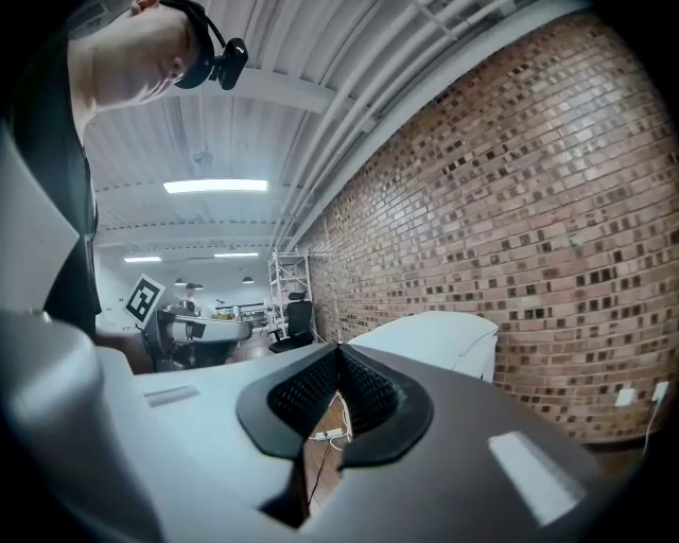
<question>Where along the depth axis is the cushion at (441, 337), counting from the camera?</question>
<answer>It's roughly 0.52 metres from the lens.</answer>
<question>Kindly provide the distance between the cushion at (441, 337) and pixel (355, 275).</question>
<answer>1.25 metres</answer>
<question>How far back from the lens is pixel (361, 315)?</question>
<answer>Roughly 1.68 metres from the viewpoint.</answer>
